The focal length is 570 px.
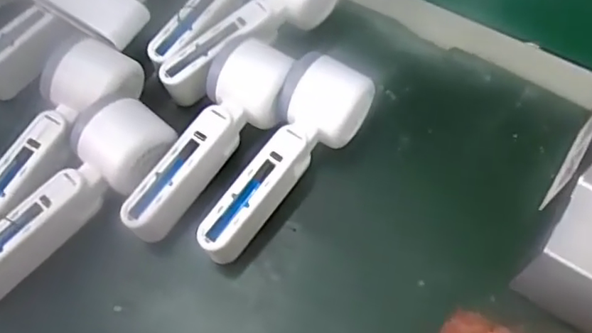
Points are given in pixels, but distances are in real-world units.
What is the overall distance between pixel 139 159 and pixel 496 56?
294 mm

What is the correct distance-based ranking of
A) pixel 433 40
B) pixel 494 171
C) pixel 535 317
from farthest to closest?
1. pixel 433 40
2. pixel 494 171
3. pixel 535 317

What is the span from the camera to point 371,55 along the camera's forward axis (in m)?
0.45

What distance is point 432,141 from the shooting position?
0.43 meters

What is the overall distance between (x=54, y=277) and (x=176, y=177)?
0.11m

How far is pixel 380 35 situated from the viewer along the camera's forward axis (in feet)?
1.52

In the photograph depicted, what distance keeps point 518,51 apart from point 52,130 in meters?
0.37

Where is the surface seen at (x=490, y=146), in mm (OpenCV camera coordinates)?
(148, -15, 426)

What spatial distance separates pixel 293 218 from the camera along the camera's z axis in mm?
404

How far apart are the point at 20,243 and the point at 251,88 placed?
0.607 feet

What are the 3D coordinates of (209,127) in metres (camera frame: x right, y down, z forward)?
(-0.060, -0.027, 0.393)

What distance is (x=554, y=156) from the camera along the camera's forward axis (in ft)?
1.37

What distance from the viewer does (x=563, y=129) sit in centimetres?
42.4

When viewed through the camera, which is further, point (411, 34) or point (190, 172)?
point (411, 34)

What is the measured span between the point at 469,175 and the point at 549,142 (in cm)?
6.7

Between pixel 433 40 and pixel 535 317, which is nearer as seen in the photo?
pixel 535 317

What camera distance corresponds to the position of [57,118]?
39.4 cm

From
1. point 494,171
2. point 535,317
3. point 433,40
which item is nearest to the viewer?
point 535,317

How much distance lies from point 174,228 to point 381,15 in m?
0.24

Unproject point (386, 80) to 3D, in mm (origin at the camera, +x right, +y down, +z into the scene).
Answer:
(72, -69, 448)

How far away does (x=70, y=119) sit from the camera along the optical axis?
0.40 m

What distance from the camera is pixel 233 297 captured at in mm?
385

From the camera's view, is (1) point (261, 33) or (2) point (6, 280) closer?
(2) point (6, 280)
